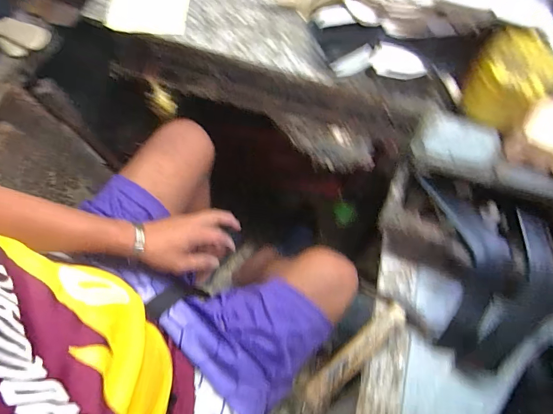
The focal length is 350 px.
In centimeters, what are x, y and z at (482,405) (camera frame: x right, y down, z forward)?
(31.7, 30.6, 52.7)

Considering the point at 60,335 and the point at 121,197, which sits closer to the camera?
the point at 60,335

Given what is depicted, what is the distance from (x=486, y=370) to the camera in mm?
540

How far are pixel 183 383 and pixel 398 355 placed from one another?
0.34 meters

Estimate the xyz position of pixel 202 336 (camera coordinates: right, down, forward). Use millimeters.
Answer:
(-109, 190, 500)

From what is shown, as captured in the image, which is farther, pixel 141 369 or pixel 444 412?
pixel 444 412

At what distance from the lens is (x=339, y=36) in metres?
0.52

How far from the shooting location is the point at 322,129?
0.60 metres

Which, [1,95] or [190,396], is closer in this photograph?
[190,396]

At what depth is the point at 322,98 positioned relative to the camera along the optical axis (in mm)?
580

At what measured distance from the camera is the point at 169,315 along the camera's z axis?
0.51m

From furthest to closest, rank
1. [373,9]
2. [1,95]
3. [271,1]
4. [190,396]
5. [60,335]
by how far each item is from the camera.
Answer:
[1,95], [271,1], [373,9], [190,396], [60,335]

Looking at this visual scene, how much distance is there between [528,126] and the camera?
480 millimetres

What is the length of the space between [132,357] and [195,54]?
0.47 metres

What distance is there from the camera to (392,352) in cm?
55.6

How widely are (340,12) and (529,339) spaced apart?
0.57 meters

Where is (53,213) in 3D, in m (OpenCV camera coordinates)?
(-0.285, 0.010, 0.442)

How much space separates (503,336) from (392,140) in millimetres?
358

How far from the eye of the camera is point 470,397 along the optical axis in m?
0.54

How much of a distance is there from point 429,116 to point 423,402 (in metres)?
0.45

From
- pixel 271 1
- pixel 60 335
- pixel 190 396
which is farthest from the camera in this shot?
pixel 271 1

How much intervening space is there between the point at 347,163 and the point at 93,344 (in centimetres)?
46.2

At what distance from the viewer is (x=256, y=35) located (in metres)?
0.57
